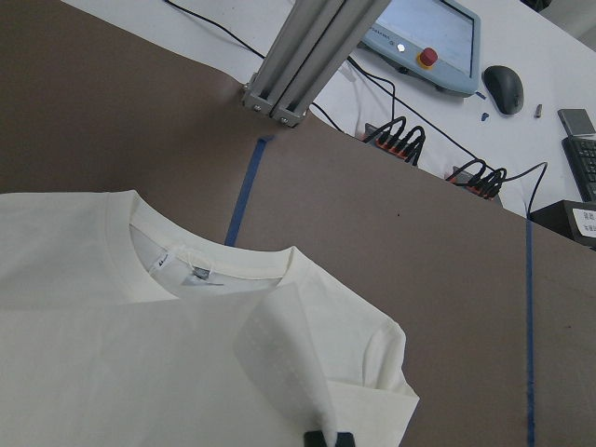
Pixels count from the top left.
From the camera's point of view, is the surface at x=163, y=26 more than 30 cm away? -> Yes
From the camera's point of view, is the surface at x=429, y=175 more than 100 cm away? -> No
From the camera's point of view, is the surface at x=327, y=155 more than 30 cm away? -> Yes
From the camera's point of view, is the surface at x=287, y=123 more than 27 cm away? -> Yes
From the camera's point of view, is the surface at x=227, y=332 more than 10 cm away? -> Yes
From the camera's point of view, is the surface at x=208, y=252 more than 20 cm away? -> Yes
